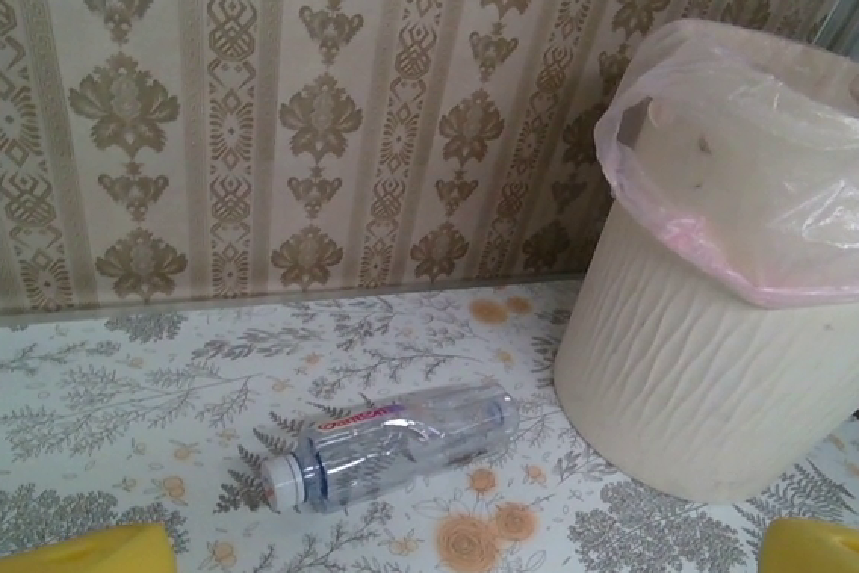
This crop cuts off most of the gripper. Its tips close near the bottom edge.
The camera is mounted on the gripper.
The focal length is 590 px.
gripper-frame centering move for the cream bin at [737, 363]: 0.178 metres to the right / 0.109 metres down
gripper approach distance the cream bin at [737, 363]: 0.261 metres
